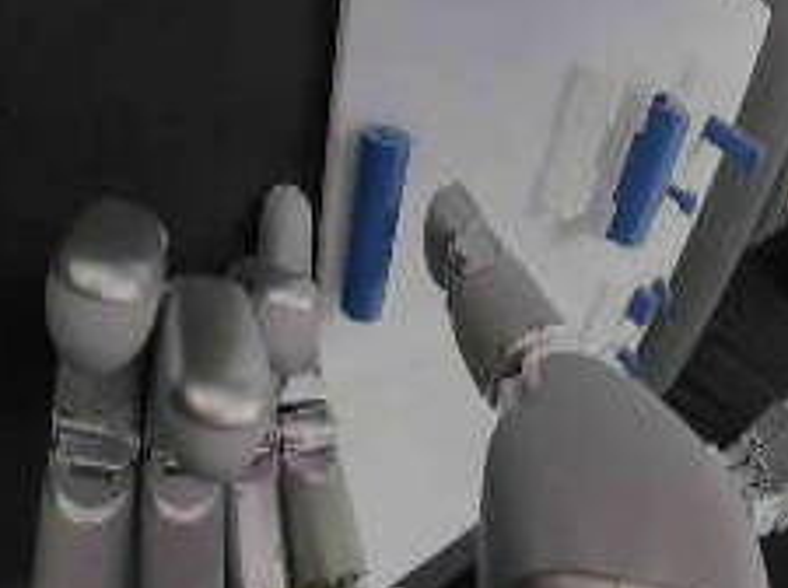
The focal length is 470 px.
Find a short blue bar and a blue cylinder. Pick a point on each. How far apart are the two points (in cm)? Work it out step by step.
Short blue bar: pixel (376, 222), depth ≈ 13.2 cm
Blue cylinder: pixel (656, 162), depth ≈ 18.8 cm
Offset in the image plane ≈ 13.6 cm
Depth offset = 18.8 − 13.2 = 5.6 cm
Distance = √(offset in the image plane² + depth offset²) = √(13.6² + 5.6²) = 14.7 cm
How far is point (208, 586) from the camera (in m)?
0.085
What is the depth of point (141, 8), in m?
0.087
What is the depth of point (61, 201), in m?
0.097
